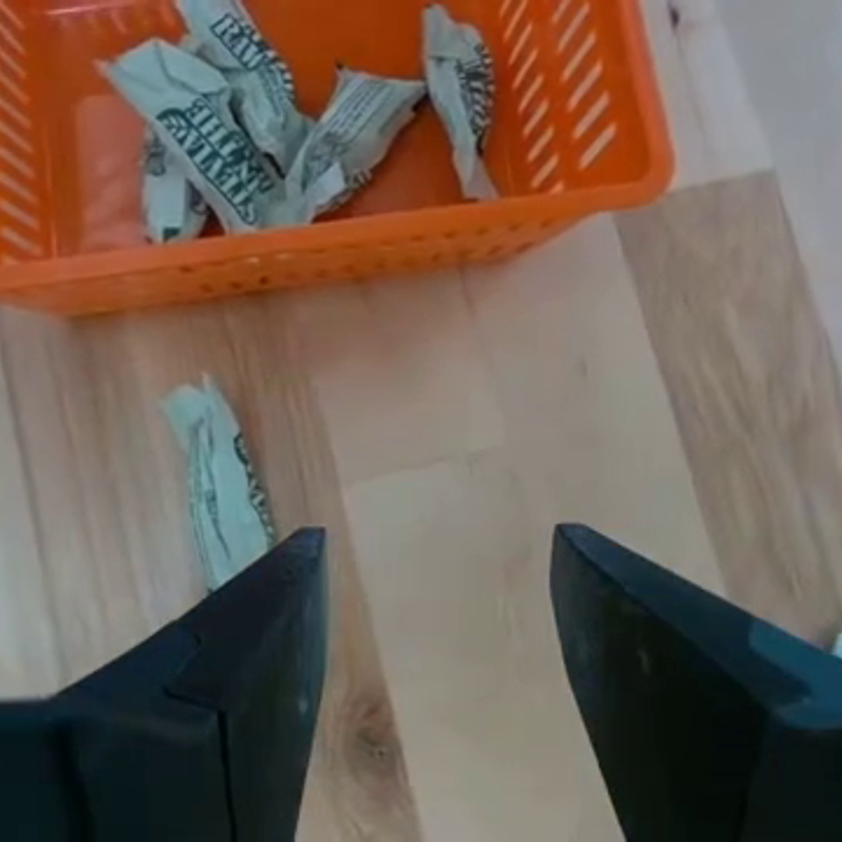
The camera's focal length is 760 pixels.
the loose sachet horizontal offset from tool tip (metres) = left by 0.05
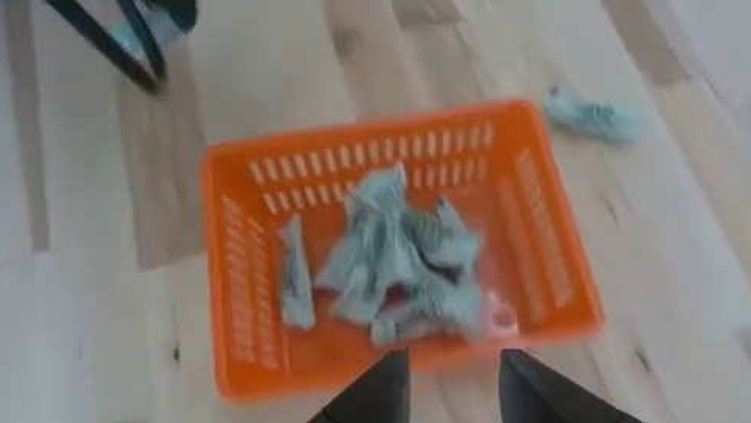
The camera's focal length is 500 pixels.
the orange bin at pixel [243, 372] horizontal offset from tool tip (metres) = left by 0.08
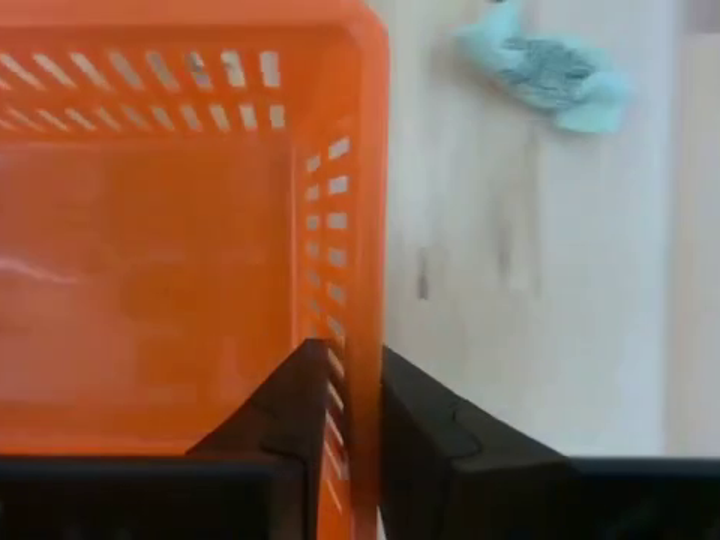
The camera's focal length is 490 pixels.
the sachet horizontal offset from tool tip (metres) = right by 0.06
